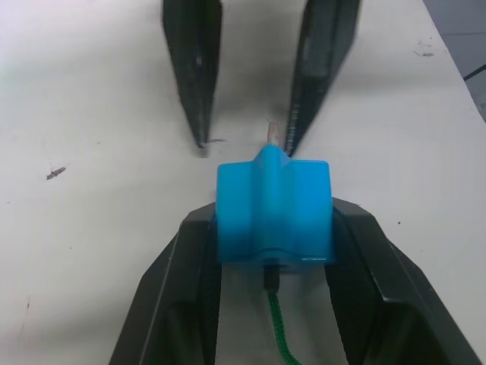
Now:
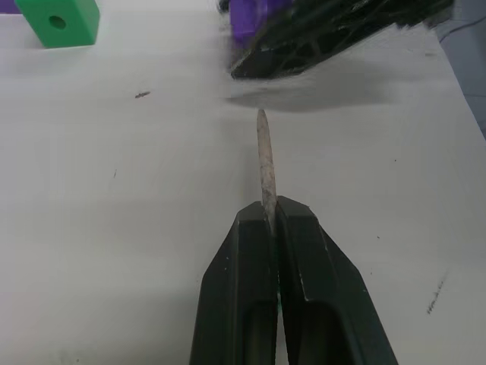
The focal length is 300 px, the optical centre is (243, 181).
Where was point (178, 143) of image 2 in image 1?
[109, 244]
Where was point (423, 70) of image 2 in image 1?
[421, 76]
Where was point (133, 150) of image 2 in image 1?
[50, 265]
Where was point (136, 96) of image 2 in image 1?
[48, 177]
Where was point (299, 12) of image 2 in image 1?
moved
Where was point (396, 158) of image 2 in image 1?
[400, 222]
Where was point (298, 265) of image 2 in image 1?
on the gripper
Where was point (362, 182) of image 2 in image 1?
hidden
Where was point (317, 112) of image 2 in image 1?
hidden
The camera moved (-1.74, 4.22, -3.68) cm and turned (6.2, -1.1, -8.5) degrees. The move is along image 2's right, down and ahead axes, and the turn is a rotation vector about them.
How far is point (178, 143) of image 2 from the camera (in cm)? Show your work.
In image 1: (109, 244)
Lens distortion: small
Without the rotation = (109, 244) rotated by (-6.2, 1.1, 8.5) degrees = (102, 257)
Parallax in y = 257 - 143 = 114 px
Pixels from centre = 257 - 181 = 76 px
Depth = (focal length × move down - pixels from centre × move ahead) / parallax = (300 × 4.22 - 76 × (-3.68)) / 114 = (1266 - (-279.68)) / 114 = 1545.68 / 114 = 13.6 cm
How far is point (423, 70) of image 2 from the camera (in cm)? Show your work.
In image 1: (421, 76)
Lens distortion: small
Without the rotation = (421, 76) rotated by (-6.2, 1.1, 8.5) degrees = (435, 137)
Parallax in y = 137 - 70 = 67 px
Pixels from centre = 137 - 181 = -44 px
Depth = (focal length × move down - pixels from centre × move ahead) / parallax = (300 × 4.22 - (-44) × (-3.68)) / 67 = (1266 - 161.92) / 67 = 1104.08 / 67 = 16.5 cm
